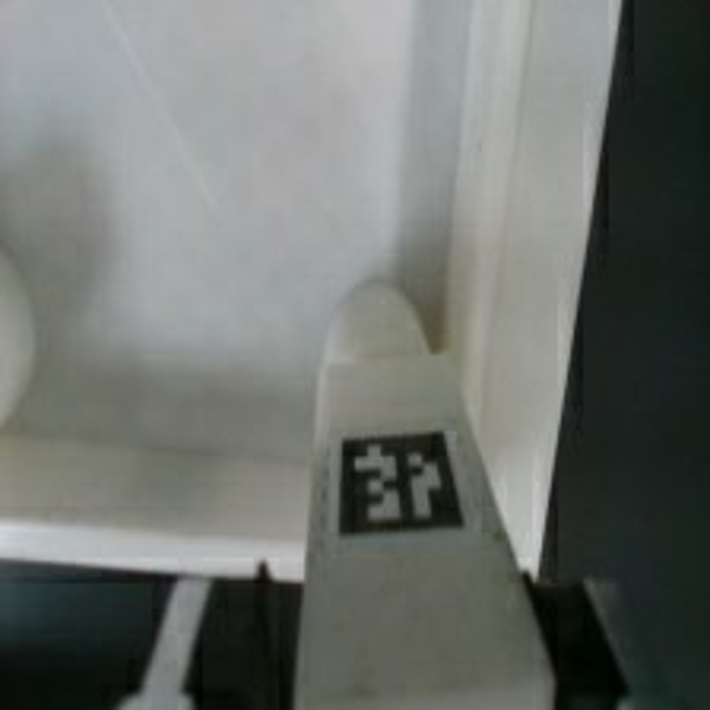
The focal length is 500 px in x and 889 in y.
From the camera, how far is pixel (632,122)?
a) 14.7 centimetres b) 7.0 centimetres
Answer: a
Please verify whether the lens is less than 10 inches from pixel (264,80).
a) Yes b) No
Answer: a
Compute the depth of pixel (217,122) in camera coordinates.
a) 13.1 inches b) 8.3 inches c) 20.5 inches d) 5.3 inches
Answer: d
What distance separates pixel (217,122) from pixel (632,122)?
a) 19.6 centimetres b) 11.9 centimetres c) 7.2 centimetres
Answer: b
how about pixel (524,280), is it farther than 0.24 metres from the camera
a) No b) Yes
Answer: a
